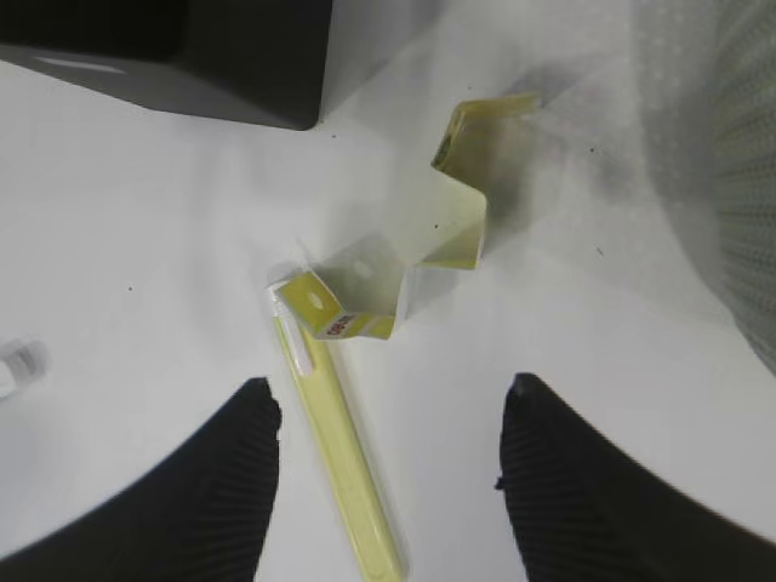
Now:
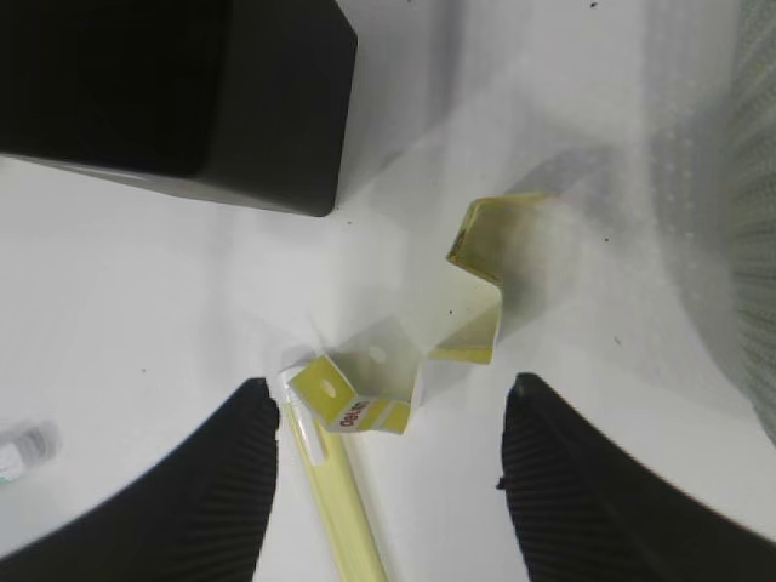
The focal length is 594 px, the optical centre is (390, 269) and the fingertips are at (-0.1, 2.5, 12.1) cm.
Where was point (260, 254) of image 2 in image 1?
[244, 170]
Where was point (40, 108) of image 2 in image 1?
out of view
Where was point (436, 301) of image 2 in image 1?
[420, 213]
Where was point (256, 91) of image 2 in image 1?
out of view
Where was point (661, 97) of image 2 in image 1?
[651, 3]
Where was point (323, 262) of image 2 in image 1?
[307, 178]
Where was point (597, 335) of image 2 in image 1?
[581, 246]
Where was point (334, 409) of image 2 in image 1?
[321, 320]
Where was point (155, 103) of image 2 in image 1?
out of view
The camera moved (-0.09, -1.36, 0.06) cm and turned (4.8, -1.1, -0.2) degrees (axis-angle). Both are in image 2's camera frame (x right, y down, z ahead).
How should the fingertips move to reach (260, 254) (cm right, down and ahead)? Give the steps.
In image 1: (244, 170)
Lens distortion: small
Corrected for the turn = (244, 170) rotated by (-4.8, 1.1, 0.2) degrees = (258, 220)
Disparity in y = 220 - 254 = -34 px
Pixels from centre = 220 - 269 = -49 px
Depth = (focal length * move down - pixels from centre * move ahead) / disparity = (594 * (-1.36) - (-49) * 0.06) / (-34) = (-807.84 - (-2.94)) / (-34) = -804.9 / (-34) = 23.7 cm
Right of the camera = (x - centre x) * depth / focal length = (260 - 390) * 23.7 / 594 = -5.2 cm
Down from the camera = (y - centre y) * depth / focal length = (254 - 269) * 23.7 / 594 = -0.6 cm
From the fingertips = (right, down, depth) - fingertips = (-5.2, -0.6, 23.7) - (-0.1, 2.5, 12.1) = (-5.1, -3.1, 11.6) cm
Is that point where the fingertips would close? no
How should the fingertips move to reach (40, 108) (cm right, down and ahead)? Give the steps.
In image 1: out of view, so can't triangulate
Estimated depth ~ 14.0 cm
Right of the camera ~ -8.1 cm
Down from the camera ~ -3.7 cm
From the fingertips = (right, down, depth) - fingertips = (-8.1, -3.7, 14.0) - (-0.1, 2.5, 12.1) = (-8.0, -6.2, 1.9) cm
Is that point where the fingertips would close? no
